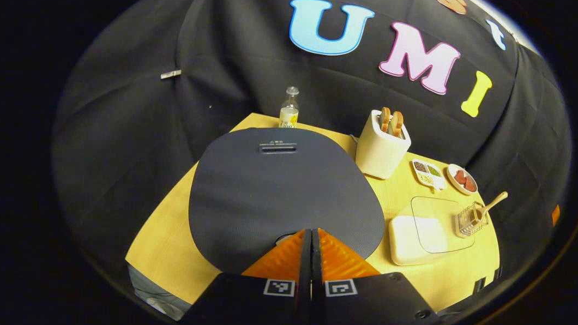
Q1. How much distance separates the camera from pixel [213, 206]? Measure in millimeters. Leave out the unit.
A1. 166

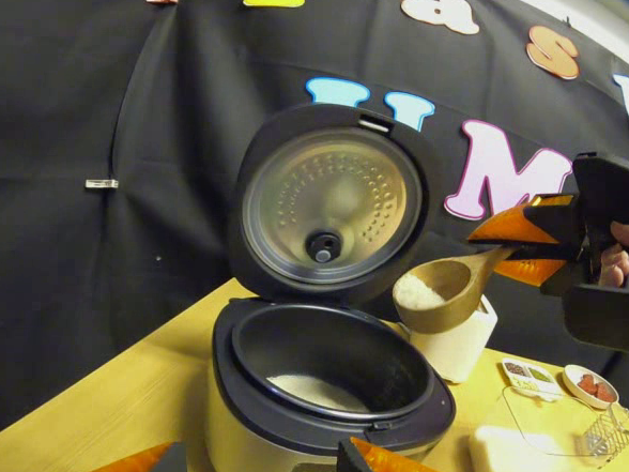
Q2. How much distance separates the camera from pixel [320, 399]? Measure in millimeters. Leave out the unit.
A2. 366

